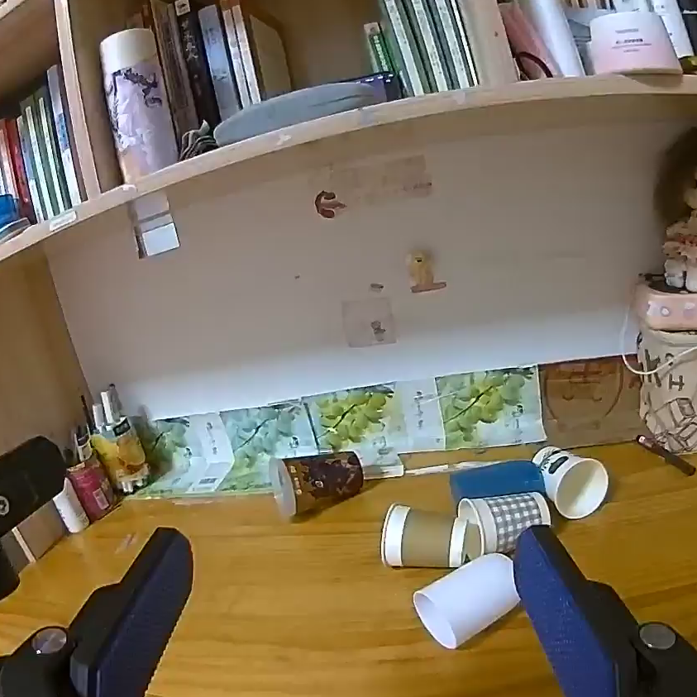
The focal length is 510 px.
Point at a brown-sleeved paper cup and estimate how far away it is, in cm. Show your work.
Pixel: (307, 483)
Opposite edges: (314, 456), (319, 509)
Apparent span = sqrt((319 - 314)**2 + (509 - 456)**2) = 53 px
Actual span ~ 7.1 cm
Depth = focal length * actual span / apparent span = 510 * 7.1 / 53 = 68.3 cm
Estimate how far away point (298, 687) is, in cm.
40.5
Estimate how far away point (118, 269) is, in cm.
76.7
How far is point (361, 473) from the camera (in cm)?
68.2
